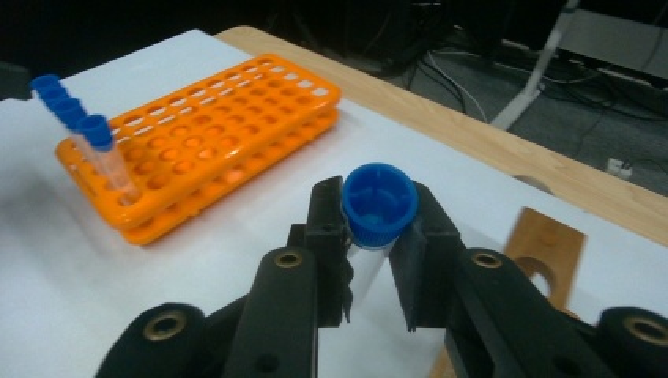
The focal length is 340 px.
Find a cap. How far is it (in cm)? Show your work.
Position in the image: (371, 237)
Edges: (351, 236), (401, 170)
Apparent size = sqrt((401 - 351)^2 + (236 - 170)^2) = 83 px
Physical size ≈ 2.1 cm
Depth = focal length * physical size / apparent size = 340 * 2.1 / 83 = 8.6 cm
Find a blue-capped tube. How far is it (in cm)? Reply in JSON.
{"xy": [378, 207], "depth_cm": 9.5}
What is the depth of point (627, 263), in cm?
27.5
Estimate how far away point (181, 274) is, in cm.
26.5
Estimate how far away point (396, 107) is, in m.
0.456
